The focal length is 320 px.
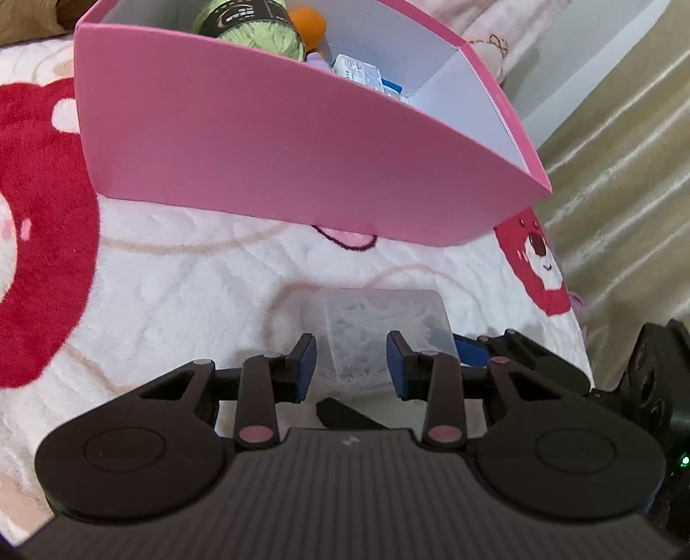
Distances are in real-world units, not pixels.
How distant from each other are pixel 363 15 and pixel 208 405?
32.0cm

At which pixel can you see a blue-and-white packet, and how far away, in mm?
(362, 73), 242 mm

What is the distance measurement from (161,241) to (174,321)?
0.044m

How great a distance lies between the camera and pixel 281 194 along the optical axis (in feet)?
0.556

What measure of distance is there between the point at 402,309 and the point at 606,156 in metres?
0.685

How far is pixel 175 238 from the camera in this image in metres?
0.154

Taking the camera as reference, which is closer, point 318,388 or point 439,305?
point 318,388

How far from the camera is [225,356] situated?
5.69 inches

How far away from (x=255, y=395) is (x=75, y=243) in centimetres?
13.2

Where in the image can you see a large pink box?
(280,142)

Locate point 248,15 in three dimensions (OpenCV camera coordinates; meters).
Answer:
(-0.064, -0.162, 0.153)

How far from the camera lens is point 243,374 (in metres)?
0.084

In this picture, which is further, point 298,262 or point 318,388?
point 298,262

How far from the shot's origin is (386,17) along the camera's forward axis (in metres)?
0.237

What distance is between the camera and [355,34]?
10.03 inches

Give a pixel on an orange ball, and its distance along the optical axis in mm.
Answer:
(306, 21), 216 mm

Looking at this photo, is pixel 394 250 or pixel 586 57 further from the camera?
pixel 586 57

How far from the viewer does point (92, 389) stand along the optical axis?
0.102 m

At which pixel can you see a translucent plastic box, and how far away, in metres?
(380, 323), 0.168 metres

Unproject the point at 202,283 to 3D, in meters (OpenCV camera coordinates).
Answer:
(-0.075, 0.009, 0.153)

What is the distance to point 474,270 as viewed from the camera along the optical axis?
0.274 m

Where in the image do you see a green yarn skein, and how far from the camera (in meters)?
[255, 30], 0.153 meters
